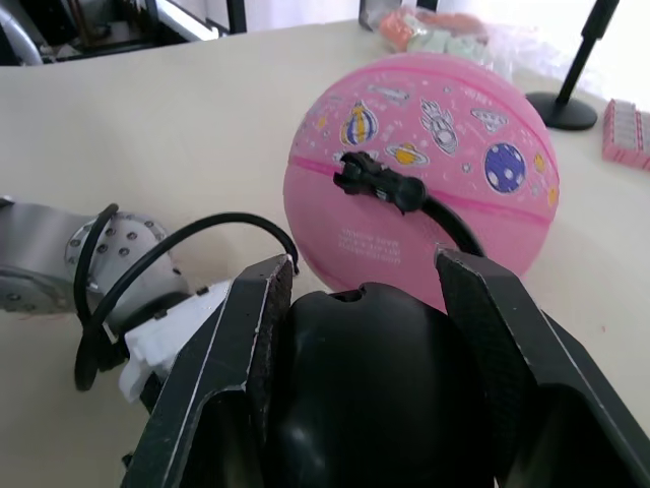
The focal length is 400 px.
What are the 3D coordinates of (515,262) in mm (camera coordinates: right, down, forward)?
(108, 13, 225)

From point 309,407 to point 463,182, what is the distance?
0.16m

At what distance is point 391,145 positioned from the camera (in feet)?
0.66

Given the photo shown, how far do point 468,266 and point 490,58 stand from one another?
1.918 ft

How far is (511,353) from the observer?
6.1cm

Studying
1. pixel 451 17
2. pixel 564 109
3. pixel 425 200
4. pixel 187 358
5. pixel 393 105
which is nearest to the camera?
pixel 187 358

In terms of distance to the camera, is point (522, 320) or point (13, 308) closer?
point (522, 320)

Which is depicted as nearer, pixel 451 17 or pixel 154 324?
pixel 154 324

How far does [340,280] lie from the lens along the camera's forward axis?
235 mm

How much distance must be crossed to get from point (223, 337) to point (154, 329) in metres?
0.15

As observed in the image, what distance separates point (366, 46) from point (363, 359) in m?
0.75

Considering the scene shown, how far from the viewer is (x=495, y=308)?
0.218 feet

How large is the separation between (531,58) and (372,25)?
32.1 centimetres

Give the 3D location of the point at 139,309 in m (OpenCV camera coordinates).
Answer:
(-0.100, 0.037, 0.211)

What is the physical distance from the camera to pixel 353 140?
210 mm

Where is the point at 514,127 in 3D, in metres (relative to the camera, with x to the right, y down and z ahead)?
(0.099, -0.060, 0.208)

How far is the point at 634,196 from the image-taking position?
0.42 m

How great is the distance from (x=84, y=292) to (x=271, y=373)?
0.19m

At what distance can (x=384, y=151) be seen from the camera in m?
0.20

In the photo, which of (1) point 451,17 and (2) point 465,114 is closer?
(2) point 465,114

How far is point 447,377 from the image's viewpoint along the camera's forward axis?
6.8 centimetres

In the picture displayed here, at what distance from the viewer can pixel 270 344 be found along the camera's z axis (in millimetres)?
71

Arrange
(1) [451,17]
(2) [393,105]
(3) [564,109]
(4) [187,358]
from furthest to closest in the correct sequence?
1. (1) [451,17]
2. (3) [564,109]
3. (2) [393,105]
4. (4) [187,358]
